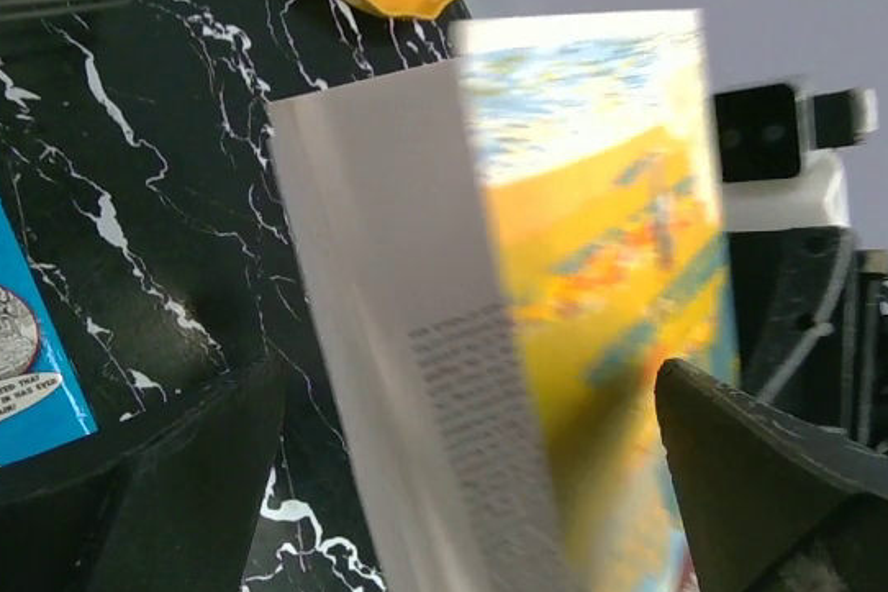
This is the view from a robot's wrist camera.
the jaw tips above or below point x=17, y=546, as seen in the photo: above
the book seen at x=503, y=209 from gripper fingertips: 5.1 cm
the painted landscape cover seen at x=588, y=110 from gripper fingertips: 6.4 cm
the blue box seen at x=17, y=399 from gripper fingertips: 21.6 cm
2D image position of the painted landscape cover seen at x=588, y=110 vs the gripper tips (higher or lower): higher
